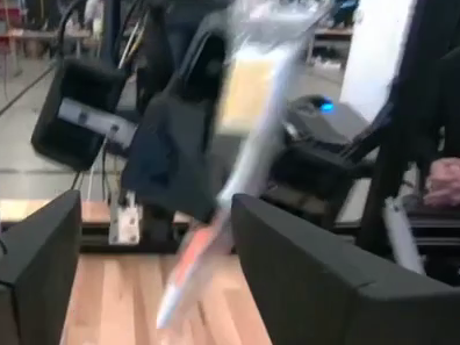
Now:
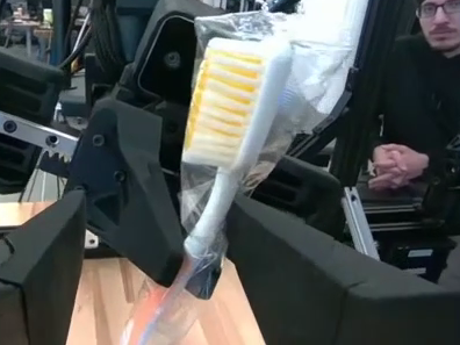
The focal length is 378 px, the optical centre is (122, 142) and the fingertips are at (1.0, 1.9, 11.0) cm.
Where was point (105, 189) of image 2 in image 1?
[157, 167]
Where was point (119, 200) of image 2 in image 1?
[168, 174]
